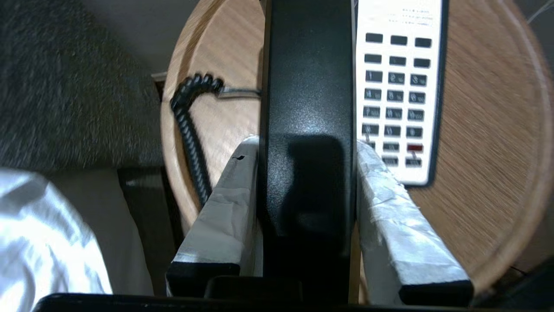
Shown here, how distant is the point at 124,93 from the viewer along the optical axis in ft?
1.666

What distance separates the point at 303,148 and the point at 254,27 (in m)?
0.233

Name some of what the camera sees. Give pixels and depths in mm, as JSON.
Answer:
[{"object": "long curved phone handset", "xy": [307, 130], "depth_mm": 96}]

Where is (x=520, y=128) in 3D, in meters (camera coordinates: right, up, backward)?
(0.268, 0.034, -0.308)

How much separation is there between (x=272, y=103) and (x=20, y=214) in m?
0.272

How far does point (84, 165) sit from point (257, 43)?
27.1 cm

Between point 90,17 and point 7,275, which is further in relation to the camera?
point 90,17

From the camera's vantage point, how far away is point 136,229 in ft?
1.650

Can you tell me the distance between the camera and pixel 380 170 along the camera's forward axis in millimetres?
92

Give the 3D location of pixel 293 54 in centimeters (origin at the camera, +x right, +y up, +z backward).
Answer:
(0.5, 3.7, -9.9)

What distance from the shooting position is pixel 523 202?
299 millimetres

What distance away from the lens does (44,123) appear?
0.926ft

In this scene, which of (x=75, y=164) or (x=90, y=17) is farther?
(x=90, y=17)

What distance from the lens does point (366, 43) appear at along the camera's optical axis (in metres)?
0.244

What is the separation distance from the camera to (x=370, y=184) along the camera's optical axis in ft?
0.283

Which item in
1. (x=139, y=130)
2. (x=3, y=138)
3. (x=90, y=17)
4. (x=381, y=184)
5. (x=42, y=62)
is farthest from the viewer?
(x=139, y=130)

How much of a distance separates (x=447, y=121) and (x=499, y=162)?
0.074 metres

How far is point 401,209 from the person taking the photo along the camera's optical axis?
77mm
